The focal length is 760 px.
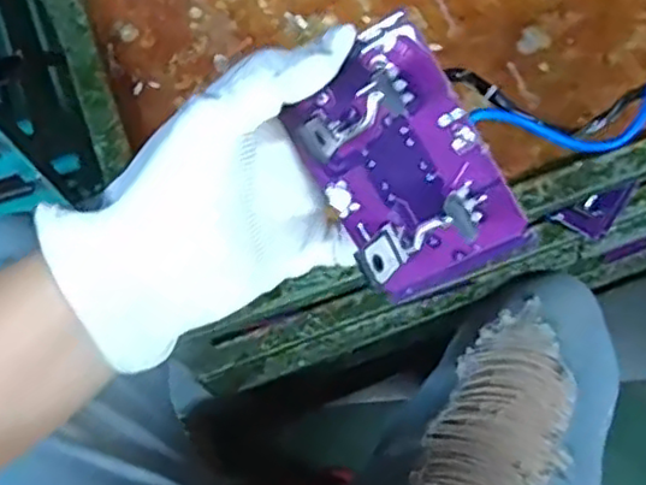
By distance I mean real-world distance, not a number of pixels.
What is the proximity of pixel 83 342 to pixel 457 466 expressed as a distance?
1.209 ft

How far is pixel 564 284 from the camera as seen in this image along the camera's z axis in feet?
2.205

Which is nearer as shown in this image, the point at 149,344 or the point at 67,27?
the point at 149,344

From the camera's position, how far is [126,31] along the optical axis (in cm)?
50.6

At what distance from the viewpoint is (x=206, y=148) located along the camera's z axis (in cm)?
26.5

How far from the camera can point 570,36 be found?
0.503 metres

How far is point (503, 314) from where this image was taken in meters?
0.635

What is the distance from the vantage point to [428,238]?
299 mm

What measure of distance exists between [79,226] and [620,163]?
1.110 feet

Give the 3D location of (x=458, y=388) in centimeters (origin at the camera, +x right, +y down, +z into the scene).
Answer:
(11.0, 11.7, 61.6)

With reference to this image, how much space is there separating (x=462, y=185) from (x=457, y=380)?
14.33 inches

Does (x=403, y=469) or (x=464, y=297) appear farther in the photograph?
(x=464, y=297)

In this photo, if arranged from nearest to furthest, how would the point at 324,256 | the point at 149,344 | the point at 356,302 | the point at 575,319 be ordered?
the point at 149,344 → the point at 324,256 → the point at 356,302 → the point at 575,319

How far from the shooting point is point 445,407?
2.001 feet

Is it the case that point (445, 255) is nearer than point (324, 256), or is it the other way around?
point (445, 255)

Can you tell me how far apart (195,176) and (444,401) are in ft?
1.331

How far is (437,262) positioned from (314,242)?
0.184ft

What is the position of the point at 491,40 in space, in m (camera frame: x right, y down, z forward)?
(0.112, -0.134, 0.503)

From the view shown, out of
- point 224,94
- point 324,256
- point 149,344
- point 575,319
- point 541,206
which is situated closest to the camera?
point 224,94

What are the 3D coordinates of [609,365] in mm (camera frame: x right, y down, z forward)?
(243, 104, 649)

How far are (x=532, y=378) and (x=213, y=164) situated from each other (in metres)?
0.410

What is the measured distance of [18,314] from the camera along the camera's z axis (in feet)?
0.922

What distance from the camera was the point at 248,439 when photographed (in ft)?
3.470
